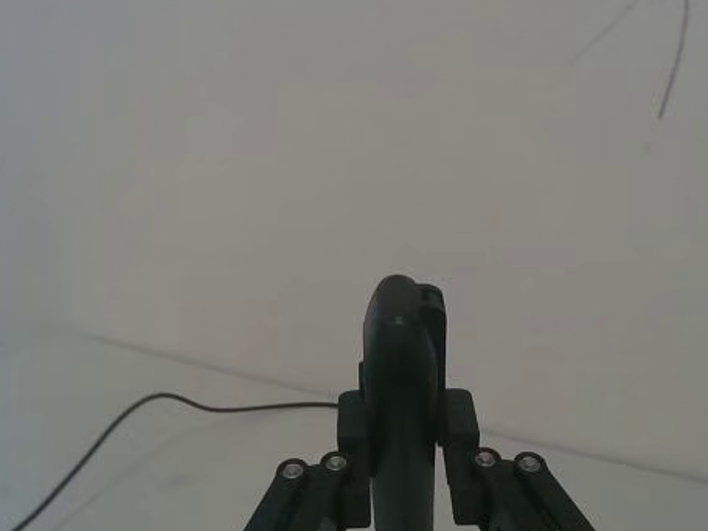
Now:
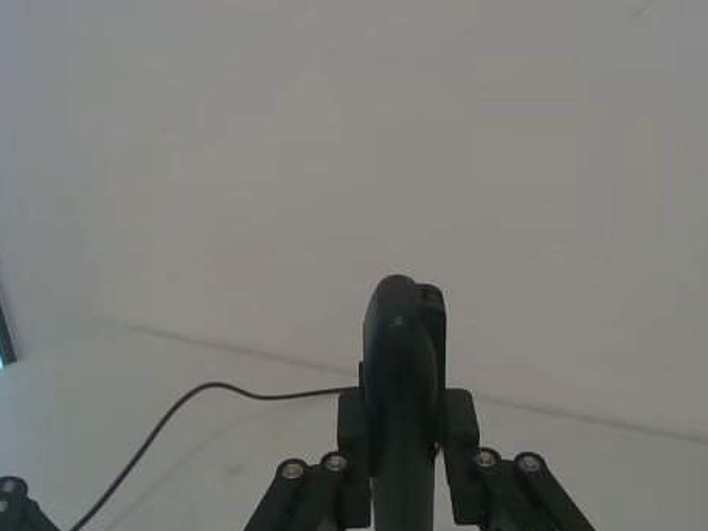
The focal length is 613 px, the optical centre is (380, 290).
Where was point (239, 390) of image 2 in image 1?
[189, 401]
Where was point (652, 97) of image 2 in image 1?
[587, 135]
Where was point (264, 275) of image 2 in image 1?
[223, 290]
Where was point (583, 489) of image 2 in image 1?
hidden
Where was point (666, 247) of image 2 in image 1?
[600, 276]
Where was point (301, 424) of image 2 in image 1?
[252, 437]
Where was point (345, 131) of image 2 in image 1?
[304, 154]
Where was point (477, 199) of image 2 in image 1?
[426, 224]
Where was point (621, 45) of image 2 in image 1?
[560, 86]
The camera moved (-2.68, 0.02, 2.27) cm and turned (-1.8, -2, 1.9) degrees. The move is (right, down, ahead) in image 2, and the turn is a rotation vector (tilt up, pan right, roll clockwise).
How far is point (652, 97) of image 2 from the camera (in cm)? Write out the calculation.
Same point in image 1: (587, 135)
Lens distortion: small
Without the rotation = (587, 135) rotated by (1.8, 2, -1.9) degrees = (607, 105)
Parallax in x = 607 - 652 = -45 px
Pixels from centre = 607 - 380 = 227 px
Depth = (focal length × move right - pixels from centre × move ahead) / parallax = (613 × (-2.68) - 227 × 2.27) / (-45) = (-1642.84 - 515.29) / (-45) = -2158.13 / (-45) = 48.0 cm
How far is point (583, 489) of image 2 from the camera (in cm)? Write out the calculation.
Same point in image 1: hidden, so can't triangulate
Estimated depth ≈ 49.0 cm
